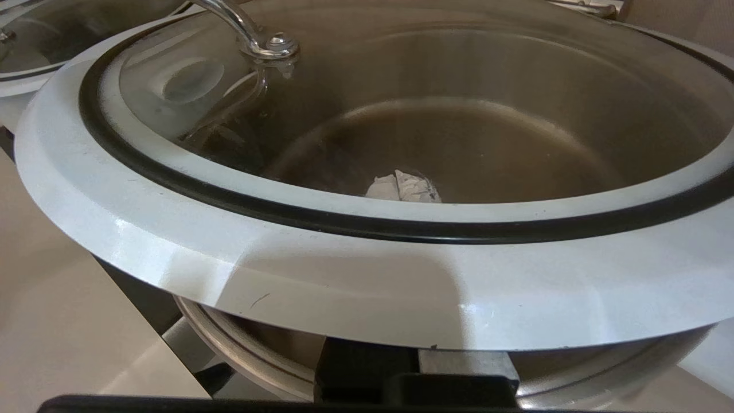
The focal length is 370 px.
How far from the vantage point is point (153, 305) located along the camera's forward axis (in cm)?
30.3

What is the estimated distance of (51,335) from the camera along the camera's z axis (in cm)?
29.6

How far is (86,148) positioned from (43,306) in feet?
1.017

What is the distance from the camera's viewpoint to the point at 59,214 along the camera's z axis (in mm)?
98

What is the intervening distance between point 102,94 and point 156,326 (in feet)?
0.721

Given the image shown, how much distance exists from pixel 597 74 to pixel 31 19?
0.671 metres

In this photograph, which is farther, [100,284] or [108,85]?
[100,284]

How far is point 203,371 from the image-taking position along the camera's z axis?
10.16 inches

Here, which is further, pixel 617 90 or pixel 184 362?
pixel 184 362

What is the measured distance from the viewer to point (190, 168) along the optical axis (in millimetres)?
102

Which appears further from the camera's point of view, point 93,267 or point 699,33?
point 93,267

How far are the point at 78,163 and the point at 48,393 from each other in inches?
10.44

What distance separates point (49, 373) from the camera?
274mm

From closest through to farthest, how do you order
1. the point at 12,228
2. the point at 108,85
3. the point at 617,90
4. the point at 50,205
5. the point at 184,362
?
the point at 50,205
the point at 108,85
the point at 617,90
the point at 184,362
the point at 12,228

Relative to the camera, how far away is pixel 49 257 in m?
0.356

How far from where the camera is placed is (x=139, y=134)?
4.53 inches

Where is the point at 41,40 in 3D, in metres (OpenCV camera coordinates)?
(-0.434, -0.222, 0.479)

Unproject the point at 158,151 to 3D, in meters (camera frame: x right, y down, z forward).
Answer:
(-0.062, -0.017, 0.107)

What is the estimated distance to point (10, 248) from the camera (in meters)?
0.374

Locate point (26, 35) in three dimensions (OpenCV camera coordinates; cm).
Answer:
(-44.1, -22.2, 46.6)

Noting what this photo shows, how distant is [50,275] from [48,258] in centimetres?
2.6

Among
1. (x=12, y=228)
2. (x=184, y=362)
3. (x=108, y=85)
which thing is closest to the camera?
(x=108, y=85)
